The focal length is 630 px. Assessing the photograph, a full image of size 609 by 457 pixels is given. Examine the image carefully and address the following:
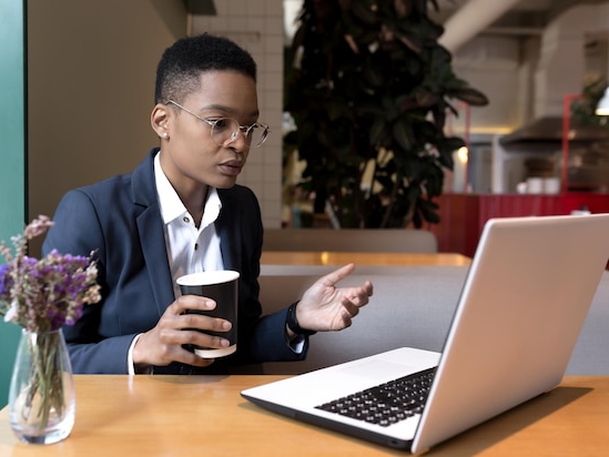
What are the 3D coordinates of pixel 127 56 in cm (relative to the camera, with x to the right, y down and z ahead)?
(-70, -68, 246)

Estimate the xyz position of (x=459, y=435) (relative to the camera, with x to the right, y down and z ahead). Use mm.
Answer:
(206, 274, 838)

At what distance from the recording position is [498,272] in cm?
71

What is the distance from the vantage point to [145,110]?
2.85 meters

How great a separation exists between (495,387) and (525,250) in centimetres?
22

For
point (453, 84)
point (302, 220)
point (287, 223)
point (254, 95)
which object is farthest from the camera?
point (287, 223)

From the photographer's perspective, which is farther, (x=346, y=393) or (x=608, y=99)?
(x=608, y=99)

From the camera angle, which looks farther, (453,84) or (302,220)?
(302,220)

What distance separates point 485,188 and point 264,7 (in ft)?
31.5

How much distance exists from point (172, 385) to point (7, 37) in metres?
0.87

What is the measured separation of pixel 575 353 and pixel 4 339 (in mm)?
1363

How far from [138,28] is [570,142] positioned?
34.4ft

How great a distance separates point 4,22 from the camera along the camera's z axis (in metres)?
1.35

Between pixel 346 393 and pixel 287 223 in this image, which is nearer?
pixel 346 393

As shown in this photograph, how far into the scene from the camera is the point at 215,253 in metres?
1.47

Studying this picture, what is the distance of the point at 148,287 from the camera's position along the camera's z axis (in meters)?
1.30

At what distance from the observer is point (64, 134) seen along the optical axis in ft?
5.52

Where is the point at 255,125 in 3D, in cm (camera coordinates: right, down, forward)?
(-11, -22, 137)

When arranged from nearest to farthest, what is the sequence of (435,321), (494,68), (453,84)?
(435,321), (453,84), (494,68)

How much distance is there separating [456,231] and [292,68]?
19.0 feet

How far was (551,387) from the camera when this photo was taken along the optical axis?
3.48ft

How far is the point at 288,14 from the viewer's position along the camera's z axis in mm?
9453

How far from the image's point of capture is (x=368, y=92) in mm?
4187
